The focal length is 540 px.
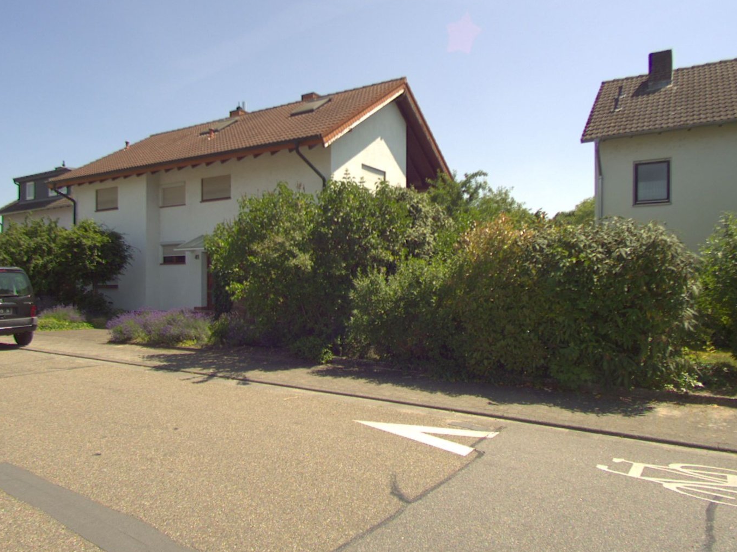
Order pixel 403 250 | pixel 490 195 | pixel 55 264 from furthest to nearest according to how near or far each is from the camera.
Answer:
pixel 490 195 > pixel 55 264 > pixel 403 250

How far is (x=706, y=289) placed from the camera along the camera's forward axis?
22.8 ft

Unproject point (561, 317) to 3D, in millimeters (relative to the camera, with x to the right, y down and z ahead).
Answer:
(2566, 537, 7496)

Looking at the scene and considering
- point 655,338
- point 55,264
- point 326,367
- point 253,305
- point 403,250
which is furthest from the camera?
point 55,264

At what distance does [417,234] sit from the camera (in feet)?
40.1

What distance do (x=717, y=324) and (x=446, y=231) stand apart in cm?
601

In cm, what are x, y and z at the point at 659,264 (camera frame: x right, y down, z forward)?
(357, -14, 699)

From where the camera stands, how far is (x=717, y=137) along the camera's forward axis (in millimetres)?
15742

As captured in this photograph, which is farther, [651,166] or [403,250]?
[651,166]

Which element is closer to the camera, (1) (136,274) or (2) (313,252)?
(2) (313,252)

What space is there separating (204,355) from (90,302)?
935 cm

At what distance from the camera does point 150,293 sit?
65.5 ft

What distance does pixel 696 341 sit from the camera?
8485mm

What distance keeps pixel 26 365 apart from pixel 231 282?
4.83 metres

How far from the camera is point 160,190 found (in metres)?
20.2

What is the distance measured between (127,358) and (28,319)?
2.70 metres

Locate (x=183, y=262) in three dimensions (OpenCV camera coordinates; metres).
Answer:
(-6.90, -0.51, 19.87)

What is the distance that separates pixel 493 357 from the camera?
26.6 ft

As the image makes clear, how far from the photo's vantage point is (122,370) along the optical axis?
957 centimetres

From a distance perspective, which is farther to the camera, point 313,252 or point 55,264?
point 55,264

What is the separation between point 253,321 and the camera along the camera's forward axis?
512 inches

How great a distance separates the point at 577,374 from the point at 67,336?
44.8ft

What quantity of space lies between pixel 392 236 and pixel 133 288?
13445 mm
